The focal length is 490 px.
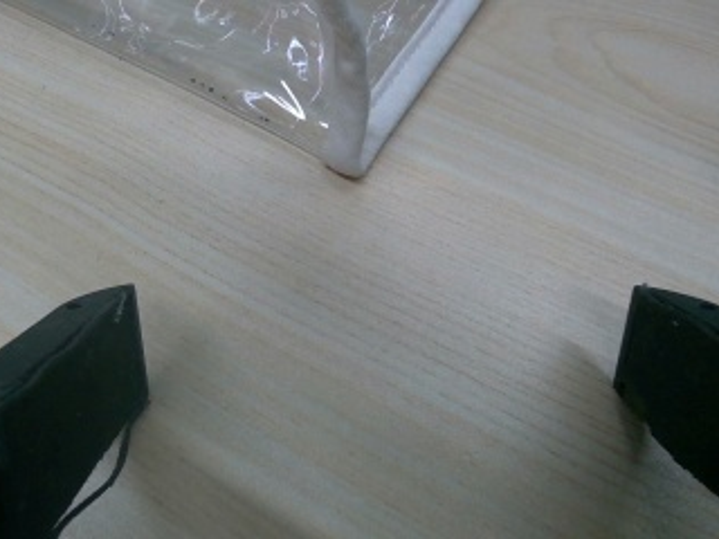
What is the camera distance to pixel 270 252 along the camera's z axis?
109mm

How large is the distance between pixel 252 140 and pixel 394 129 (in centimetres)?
3.7

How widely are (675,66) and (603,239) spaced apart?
0.066 metres

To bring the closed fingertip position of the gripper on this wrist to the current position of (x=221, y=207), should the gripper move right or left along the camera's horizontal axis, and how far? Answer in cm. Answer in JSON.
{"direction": "left", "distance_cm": 3.6}

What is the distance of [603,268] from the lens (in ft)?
0.366

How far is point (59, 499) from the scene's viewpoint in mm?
61

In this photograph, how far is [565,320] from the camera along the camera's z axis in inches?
4.15

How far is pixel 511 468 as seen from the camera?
92 mm

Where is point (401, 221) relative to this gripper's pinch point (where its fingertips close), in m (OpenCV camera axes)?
(0.006, -0.018, 0.002)

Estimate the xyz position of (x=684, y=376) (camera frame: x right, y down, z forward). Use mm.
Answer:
(47, 15, 73)

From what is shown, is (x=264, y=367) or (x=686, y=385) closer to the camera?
(x=686, y=385)

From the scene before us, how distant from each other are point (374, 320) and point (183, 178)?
0.058 meters

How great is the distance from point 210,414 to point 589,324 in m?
0.080

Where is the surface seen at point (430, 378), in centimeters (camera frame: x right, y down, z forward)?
(1.4, 2.2, 9.8)

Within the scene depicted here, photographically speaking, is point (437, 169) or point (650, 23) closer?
point (437, 169)

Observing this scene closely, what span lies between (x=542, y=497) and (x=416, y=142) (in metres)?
0.084

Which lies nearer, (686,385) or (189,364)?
(686,385)

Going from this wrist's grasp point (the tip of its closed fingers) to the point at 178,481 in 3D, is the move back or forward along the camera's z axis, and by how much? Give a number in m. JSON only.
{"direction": "back", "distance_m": 0.025}

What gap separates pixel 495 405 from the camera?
0.317 feet

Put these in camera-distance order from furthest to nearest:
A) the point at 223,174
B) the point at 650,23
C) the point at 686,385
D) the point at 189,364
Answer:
the point at 650,23 > the point at 223,174 > the point at 189,364 > the point at 686,385

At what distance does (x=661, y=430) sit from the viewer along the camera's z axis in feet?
0.255

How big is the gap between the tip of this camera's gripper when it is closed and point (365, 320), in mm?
10

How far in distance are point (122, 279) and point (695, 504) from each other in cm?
12.1

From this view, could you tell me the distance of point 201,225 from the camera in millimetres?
112

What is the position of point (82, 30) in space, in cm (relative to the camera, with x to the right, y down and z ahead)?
(-8.2, -7.1, 14.0)

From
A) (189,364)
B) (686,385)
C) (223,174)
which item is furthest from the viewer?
(223,174)

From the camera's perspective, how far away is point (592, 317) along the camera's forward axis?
0.106m
